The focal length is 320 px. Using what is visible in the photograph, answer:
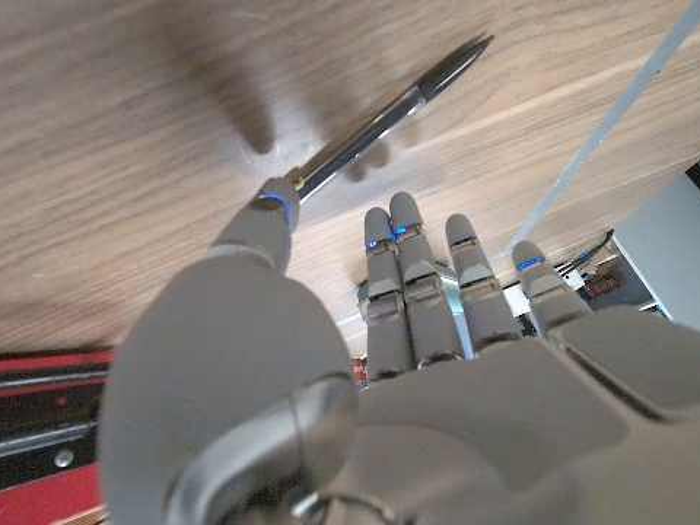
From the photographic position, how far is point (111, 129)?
0.107 m

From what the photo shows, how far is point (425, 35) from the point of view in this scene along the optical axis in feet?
0.397

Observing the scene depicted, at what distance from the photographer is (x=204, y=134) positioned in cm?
12.1

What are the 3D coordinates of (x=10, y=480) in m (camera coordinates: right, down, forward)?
(-0.174, 0.103, 0.160)

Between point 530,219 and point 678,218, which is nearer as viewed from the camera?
point 530,219

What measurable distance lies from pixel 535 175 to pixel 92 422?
1.101 ft

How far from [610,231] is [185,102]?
1.967 feet

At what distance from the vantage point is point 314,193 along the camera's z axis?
159 mm

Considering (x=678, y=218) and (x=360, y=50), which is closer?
(x=360, y=50)

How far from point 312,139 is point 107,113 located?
0.071 m

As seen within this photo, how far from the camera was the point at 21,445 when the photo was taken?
0.166 meters

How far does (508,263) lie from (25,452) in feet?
1.581

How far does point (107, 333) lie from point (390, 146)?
0.211m

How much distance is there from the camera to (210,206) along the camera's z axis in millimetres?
151

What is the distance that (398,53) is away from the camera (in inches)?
4.84

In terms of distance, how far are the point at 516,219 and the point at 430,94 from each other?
0.219 meters

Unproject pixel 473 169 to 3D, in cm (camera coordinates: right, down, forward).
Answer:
(7.8, -5.4, 20.8)

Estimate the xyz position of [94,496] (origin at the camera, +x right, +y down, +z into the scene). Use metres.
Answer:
(-0.147, 0.123, 0.179)

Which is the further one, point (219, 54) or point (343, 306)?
point (343, 306)

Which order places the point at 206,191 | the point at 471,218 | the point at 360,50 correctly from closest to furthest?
the point at 360,50, the point at 206,191, the point at 471,218

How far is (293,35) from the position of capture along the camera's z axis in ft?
0.344

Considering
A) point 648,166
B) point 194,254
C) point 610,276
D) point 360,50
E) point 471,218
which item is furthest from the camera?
point 610,276

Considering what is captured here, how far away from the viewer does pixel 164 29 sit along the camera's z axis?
91 millimetres
